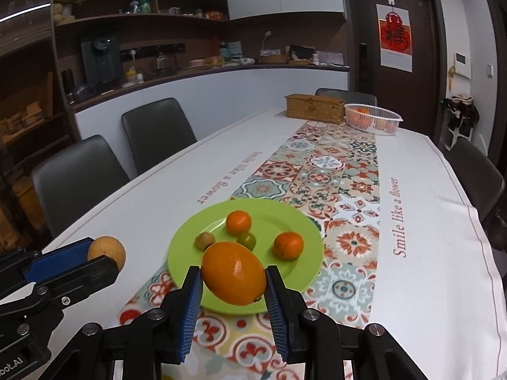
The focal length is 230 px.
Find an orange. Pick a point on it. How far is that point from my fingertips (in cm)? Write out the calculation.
Where the fingertips would meet: pixel (234, 273), depth ≈ 12.9 cm
Orange: pixel (233, 274), depth ≈ 10.3 cm
Ahead = object depth - fingertip depth = 10.3 - 12.9 = -2.6 cm
Right of the fingertips ≈ -0.1 cm
Down from the fingertips ≈ -0.7 cm
Distance = √(ahead² + right² + down²) = √((-2.6)² + (-0.1)² + (-0.7)²) = 2.7 cm
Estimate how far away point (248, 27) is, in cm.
166.3
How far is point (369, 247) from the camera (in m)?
0.294
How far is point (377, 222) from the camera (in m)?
0.336
